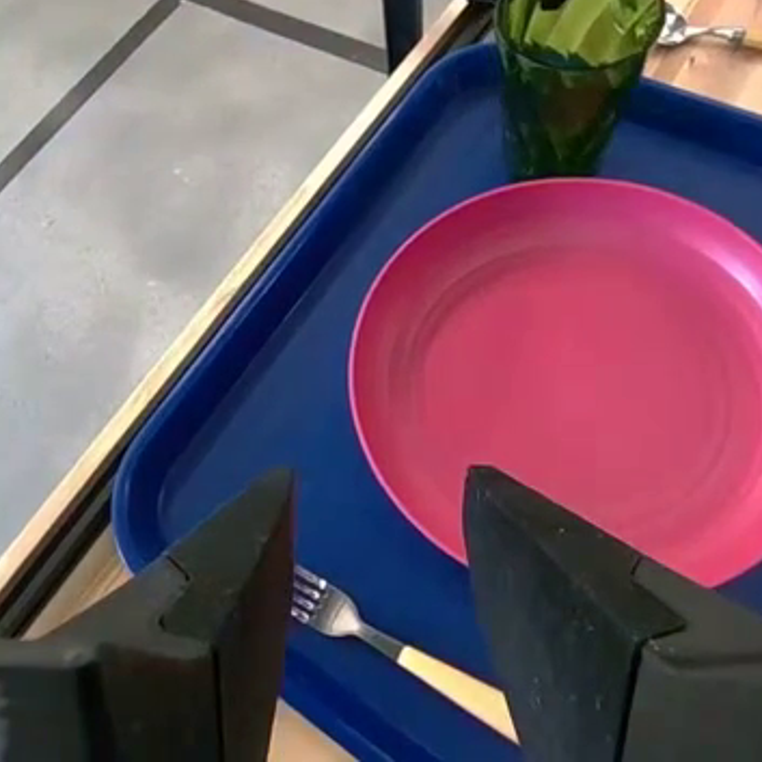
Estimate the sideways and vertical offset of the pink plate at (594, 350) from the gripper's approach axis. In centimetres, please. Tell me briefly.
You'd move 14.7 centimetres to the right and 6.8 centimetres down.

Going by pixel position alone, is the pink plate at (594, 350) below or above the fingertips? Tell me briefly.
The pink plate at (594, 350) appears above the fingertips in the shot.

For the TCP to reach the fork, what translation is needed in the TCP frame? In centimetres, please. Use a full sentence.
I'd say 1.2 centimetres to the left, 18.7 centimetres down and 21.7 centimetres forward.

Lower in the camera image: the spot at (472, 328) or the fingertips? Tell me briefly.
In the camera image, the fingertips appear lower than the spot at (472, 328).

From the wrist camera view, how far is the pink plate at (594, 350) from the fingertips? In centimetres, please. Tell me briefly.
I'd put it at 33.7 centimetres.

